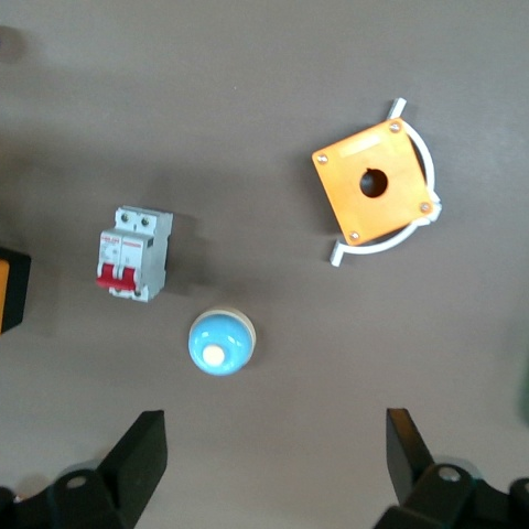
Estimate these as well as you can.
**Question:** Which side of the blue knob is the white curved clip on, right or left?
**Answer:** right

**Question:** With 12 o'clock as straight ahead, which is closer to the direction of the circuit breaker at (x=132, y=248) for a viewer at the camera looking where it looks: 9 o'clock or 3 o'clock?
**Answer:** 9 o'clock

**Question:** If each object's y is its pixel distance from the top edge of the image, which is nearer zero, the blue knob or the circuit breaker?
**Answer:** the circuit breaker

